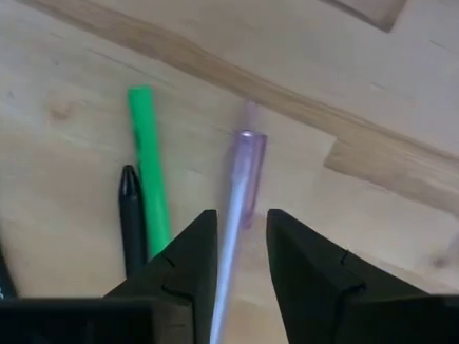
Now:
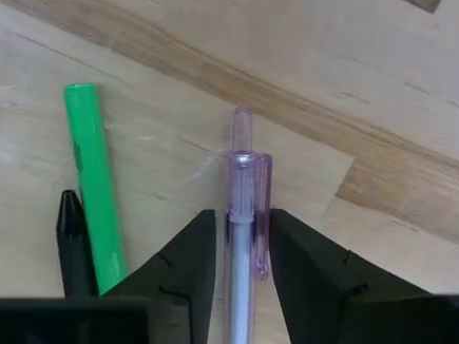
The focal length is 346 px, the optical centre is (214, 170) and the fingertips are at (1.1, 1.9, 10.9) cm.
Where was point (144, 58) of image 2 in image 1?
[184, 67]
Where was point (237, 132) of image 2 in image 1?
[246, 117]
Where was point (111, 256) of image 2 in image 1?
[159, 216]
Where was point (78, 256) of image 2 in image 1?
[135, 215]
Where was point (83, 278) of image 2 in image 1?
[138, 232]
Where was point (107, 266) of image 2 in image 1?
[156, 221]
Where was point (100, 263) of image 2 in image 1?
[150, 221]
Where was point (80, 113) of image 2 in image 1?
[140, 108]
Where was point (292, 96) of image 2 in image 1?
[287, 91]
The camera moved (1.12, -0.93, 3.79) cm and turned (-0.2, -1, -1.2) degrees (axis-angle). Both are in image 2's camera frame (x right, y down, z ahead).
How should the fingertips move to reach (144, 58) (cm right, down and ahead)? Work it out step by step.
Match in image 1: (184, 67)
Lens distortion: small
With the camera's turn undone = (184, 67) rotated by (0.2, 1, 1.2) degrees = (192, 65)
Disparity in x = 192 − 144 = 48 px
Pixels from centre = 192 − 214 = -22 px
Depth = (focal length × move right − pixels from centre × move ahead) ÷ disparity = (346 × 1.12 − (-22) × 3.79) ÷ 48 = (387.52 − (-83.38)) ÷ 48 = 470.9 ÷ 48 = 9.8 cm
Right of the camera = (x − centre x) × depth ÷ focal length = (144 − 214) × 9.8 ÷ 346 = -2.0 cm
Down from the camera = (y − centre y) × depth ÷ focal length = (58 − 170) × 9.8 ÷ 346 = -3.2 cm
From the fingertips = (right, down, depth) − fingertips = (-2.0, -3.2, 9.8) − (1.1, 1.9, 10.9) = (-3.1, -5.1, -1.1) cm
Is that point where the fingertips would close? no
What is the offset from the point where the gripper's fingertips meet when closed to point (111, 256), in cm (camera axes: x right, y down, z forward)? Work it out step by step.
Match in image 1: (159, 216)
Lens distortion: small
With the camera's turn undone = (159, 216) rotated by (0.2, 1, 1.2) degrees = (164, 214)
Disparity in x = 164 − 111 = 53 px
Pixels from centre = 164 − 214 = -50 px
Depth = (focal length × move right − pixels from centre × move ahead) ÷ disparity = (346 × 1.12 − (-50) × 3.79) ÷ 53 = (387.52 − (-189.5)) ÷ 53 = 577.02 ÷ 53 = 10.9 cm
Right of the camera = (x − centre x) × depth ÷ focal length = (111 − 214) × 10.9 ÷ 346 = -3.2 cm
Down from the camera = (y − centre y) × depth ÷ focal length = (256 − 170) × 10.9 ÷ 346 = 2.7 cm
From the fingertips = (right, down, depth) − fingertips = (-3.2, 2.7, 10.9) − (1.1, 1.9, 10.9) = (-4.3, 0.8, 0.0) cm
Is that point where the fingertips would close? maybe
